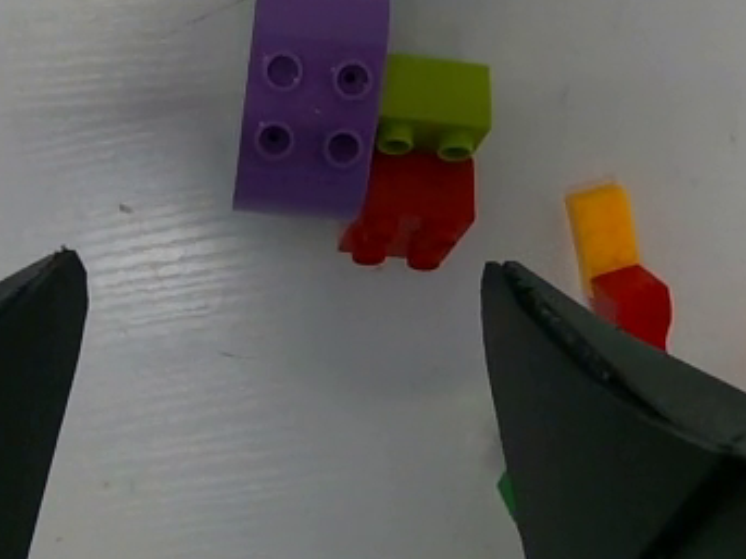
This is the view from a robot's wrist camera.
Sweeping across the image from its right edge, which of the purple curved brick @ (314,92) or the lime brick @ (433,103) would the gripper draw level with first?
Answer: the lime brick
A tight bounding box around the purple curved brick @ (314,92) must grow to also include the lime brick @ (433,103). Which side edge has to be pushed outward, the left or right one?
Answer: right
